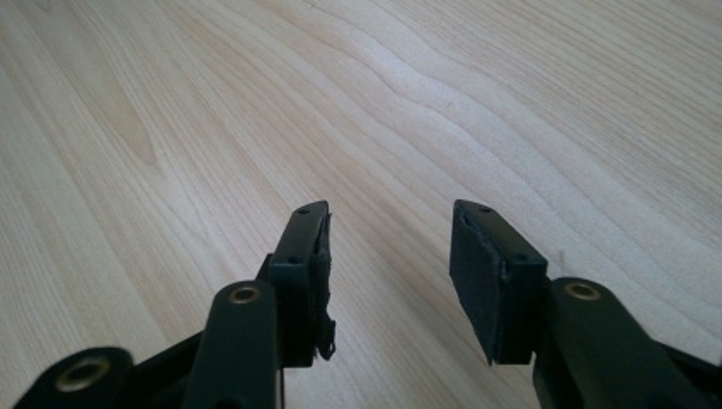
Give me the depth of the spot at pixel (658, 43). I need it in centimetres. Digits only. 15.1
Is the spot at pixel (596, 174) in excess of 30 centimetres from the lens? nope
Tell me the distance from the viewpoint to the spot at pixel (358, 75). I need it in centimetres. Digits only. 17.2
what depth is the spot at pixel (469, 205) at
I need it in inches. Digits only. 3.8
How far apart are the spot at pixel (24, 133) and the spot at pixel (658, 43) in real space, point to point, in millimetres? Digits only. 311
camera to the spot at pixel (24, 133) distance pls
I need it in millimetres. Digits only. 200
